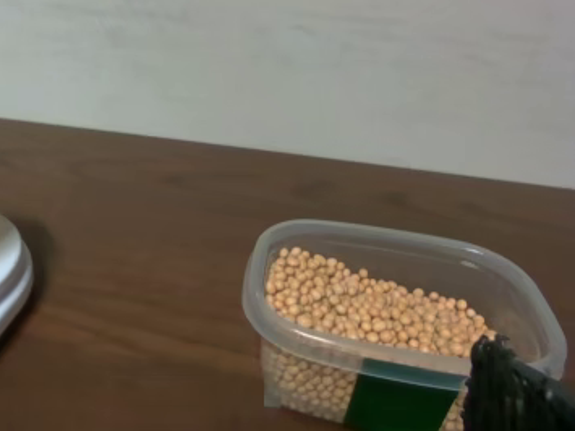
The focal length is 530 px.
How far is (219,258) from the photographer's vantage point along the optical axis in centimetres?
42.4

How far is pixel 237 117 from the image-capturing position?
0.61 m

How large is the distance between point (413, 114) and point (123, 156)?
319 mm

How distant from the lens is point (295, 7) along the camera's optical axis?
545 millimetres

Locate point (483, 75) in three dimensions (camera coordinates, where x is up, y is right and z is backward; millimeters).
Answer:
(142, 193, -572)

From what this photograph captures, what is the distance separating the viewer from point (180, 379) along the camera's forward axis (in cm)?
31.0

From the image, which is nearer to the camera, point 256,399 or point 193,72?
point 256,399

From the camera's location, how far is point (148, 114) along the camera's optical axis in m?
0.61

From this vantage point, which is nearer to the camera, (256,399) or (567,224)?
(256,399)

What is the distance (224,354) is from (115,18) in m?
0.40

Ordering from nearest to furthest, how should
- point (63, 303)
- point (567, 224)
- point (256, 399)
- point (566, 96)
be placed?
point (256, 399), point (63, 303), point (567, 224), point (566, 96)

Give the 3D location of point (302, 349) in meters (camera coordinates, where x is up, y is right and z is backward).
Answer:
(-0.065, 0.006, -0.260)

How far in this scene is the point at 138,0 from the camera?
545 mm

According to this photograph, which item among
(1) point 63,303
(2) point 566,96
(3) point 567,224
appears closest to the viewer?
(1) point 63,303

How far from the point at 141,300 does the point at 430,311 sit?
191mm

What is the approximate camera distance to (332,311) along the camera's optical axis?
12.00 inches

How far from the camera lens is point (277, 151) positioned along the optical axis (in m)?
0.62

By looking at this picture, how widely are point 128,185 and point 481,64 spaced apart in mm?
375

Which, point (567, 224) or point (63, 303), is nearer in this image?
point (63, 303)

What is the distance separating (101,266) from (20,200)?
0.14m

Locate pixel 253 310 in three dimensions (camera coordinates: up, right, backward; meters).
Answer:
(-0.049, -0.019, -0.274)

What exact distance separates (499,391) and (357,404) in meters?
0.21

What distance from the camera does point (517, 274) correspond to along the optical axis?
33.4 cm
